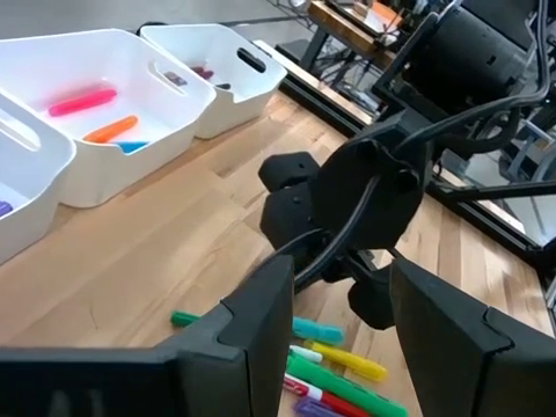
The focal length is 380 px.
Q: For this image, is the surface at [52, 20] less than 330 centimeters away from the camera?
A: Yes.
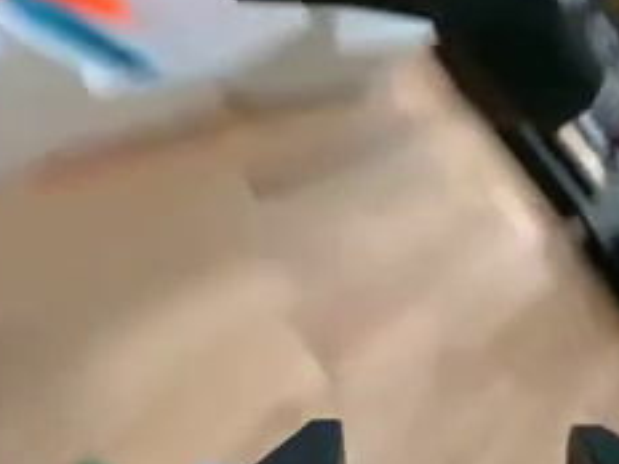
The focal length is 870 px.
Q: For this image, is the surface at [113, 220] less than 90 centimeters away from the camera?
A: Yes.
